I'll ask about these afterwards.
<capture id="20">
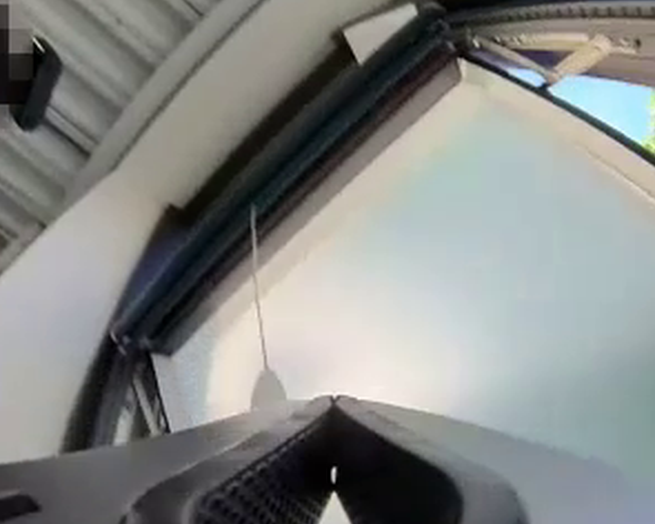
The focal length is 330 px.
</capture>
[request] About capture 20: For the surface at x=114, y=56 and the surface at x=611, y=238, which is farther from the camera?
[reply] the surface at x=114, y=56
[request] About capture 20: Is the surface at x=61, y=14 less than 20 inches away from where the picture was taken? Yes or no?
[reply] no
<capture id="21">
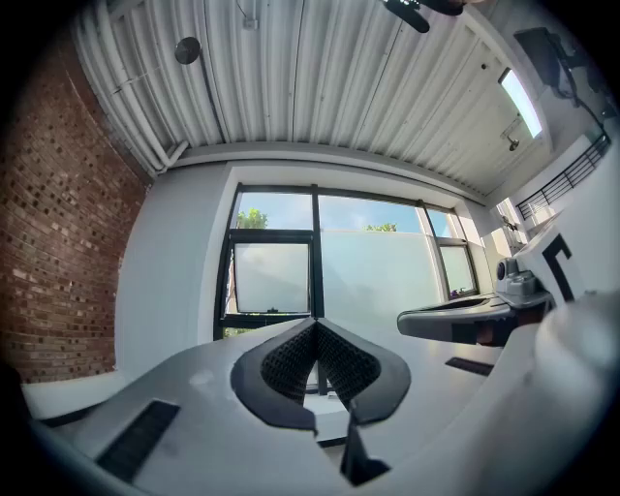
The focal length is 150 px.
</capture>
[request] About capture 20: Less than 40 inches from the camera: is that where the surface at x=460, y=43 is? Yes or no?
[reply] yes
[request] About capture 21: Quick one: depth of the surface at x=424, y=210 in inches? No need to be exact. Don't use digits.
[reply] seventy-five inches
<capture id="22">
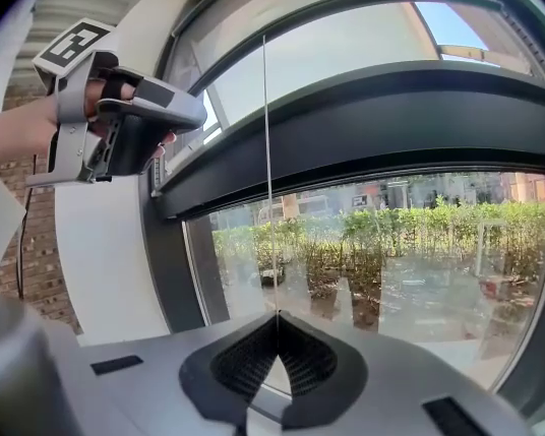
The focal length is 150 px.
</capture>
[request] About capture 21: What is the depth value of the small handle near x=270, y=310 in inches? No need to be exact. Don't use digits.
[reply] sixty inches
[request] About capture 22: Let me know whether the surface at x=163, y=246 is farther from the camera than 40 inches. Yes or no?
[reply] no
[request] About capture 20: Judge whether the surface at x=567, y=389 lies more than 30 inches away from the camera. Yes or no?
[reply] no
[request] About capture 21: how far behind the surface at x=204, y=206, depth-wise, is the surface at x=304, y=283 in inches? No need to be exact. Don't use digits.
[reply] seventeen inches
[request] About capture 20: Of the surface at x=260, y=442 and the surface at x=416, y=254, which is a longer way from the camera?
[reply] the surface at x=416, y=254
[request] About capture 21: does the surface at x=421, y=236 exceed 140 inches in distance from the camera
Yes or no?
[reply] no
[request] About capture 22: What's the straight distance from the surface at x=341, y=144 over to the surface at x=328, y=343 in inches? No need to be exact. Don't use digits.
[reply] six inches
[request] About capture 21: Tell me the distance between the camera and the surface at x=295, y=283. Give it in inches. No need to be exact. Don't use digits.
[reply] sixty-two inches
